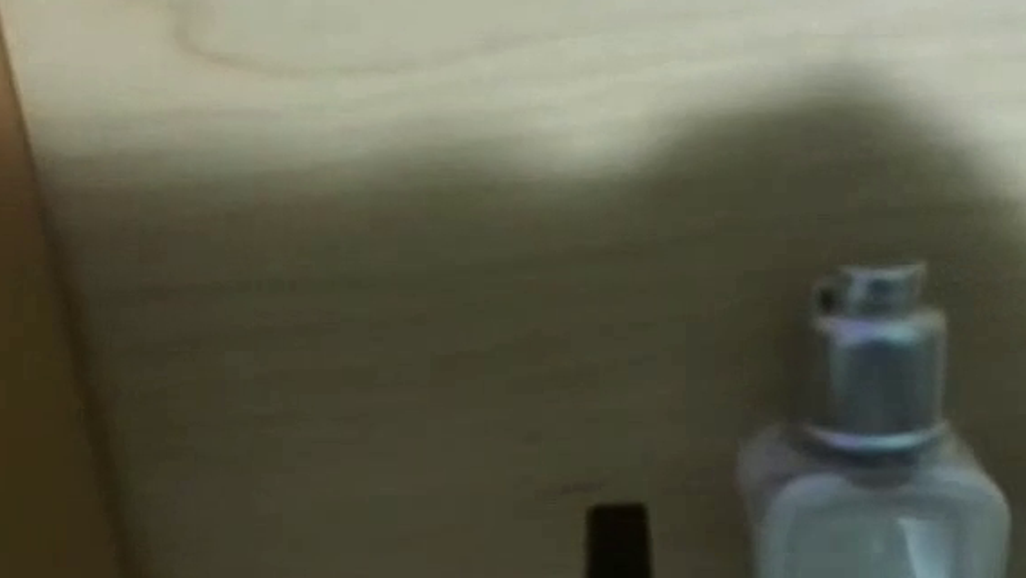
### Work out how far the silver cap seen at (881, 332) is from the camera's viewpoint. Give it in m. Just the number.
0.149

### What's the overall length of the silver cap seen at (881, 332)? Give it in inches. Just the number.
0.8

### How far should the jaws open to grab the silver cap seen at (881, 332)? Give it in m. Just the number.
0.015

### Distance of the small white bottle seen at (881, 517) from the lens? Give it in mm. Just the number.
153

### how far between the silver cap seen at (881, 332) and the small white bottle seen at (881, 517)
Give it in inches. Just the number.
0.8

